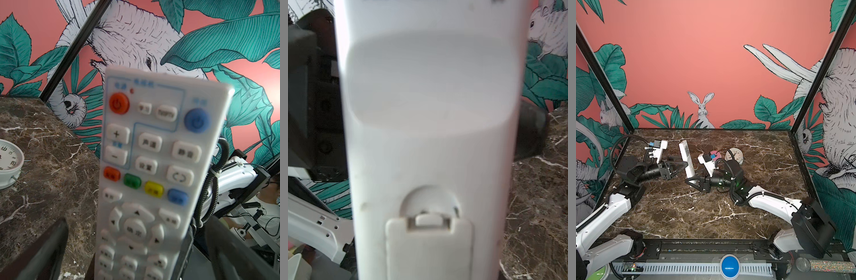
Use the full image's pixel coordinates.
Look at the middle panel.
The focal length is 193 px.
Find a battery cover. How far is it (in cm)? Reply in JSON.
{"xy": [429, 268], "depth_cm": 5.7}
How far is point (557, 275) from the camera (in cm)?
28.8
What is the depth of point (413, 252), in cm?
5.6
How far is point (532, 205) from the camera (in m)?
0.395
